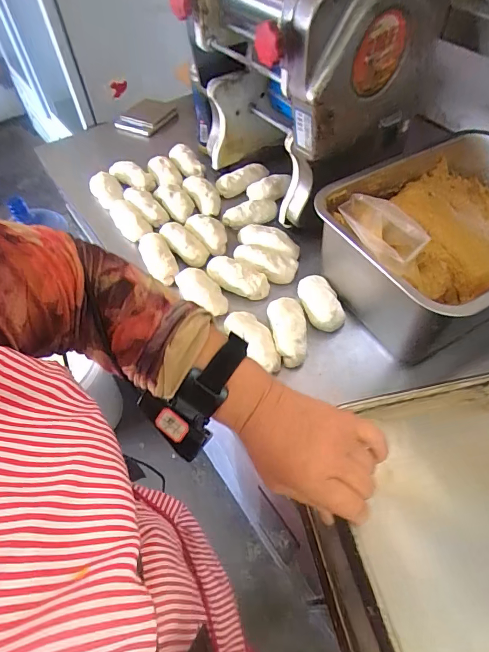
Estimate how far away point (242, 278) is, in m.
0.628
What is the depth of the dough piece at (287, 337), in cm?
58.4
